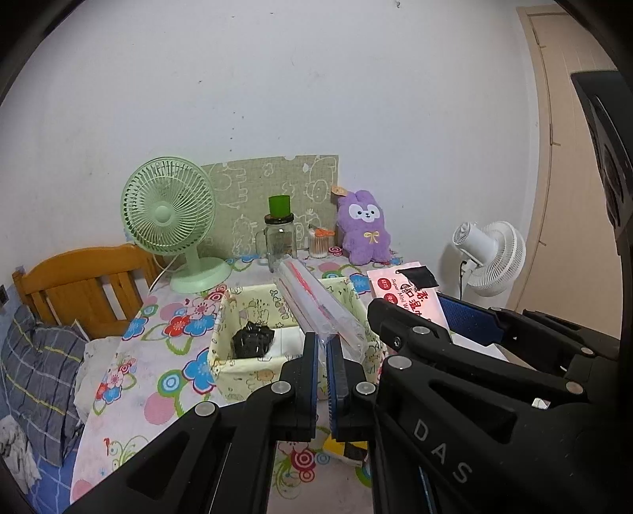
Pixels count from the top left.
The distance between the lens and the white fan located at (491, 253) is 679 mm.
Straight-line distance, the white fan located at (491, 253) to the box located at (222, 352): 833 mm.
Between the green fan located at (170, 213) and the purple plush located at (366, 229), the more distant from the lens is the purple plush.
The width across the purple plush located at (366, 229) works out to 122 mm.
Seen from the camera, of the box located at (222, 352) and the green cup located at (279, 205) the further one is the green cup.
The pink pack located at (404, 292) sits 134 mm from the camera.
